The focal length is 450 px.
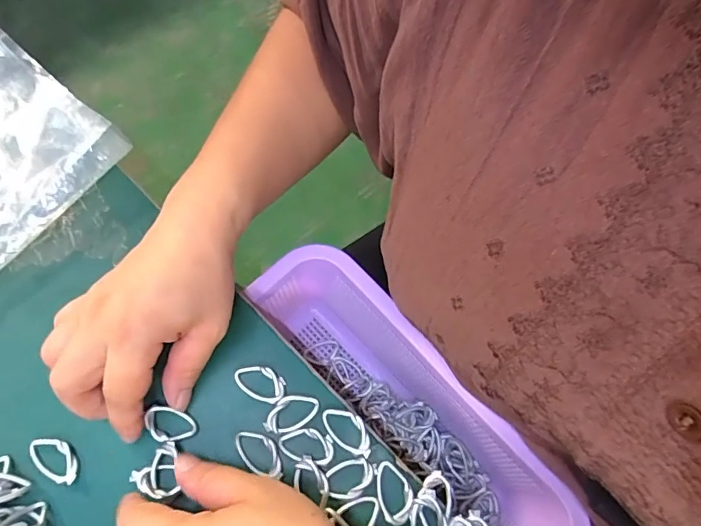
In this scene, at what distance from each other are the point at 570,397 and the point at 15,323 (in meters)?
0.32

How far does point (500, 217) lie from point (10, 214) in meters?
0.31

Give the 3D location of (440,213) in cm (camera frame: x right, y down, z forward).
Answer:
(4.0, -2.3, 20.8)

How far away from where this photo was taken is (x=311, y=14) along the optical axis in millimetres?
282

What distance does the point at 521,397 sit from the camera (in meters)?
0.21

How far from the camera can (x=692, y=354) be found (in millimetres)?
172

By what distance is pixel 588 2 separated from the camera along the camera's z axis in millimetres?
157

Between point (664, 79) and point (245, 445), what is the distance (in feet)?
0.82

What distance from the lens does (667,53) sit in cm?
14.9

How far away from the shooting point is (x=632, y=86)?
0.511ft

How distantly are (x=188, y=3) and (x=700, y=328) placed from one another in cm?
156.9

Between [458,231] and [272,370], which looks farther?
[272,370]

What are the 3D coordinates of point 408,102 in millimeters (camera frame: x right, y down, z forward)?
(27, -76, 217)

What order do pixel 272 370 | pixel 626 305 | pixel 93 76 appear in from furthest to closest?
pixel 93 76 → pixel 272 370 → pixel 626 305

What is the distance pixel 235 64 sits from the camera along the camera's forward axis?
1.34 metres

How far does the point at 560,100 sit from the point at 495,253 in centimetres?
6.1

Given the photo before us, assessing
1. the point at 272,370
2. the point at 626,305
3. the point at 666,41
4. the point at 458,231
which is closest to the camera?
the point at 666,41

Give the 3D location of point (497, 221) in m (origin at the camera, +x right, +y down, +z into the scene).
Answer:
(0.059, -0.017, 0.189)

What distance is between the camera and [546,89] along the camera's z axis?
0.554ft

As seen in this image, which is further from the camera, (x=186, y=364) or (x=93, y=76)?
(x=93, y=76)

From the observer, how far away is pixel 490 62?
17.7 centimetres

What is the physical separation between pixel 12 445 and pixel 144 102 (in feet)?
4.22
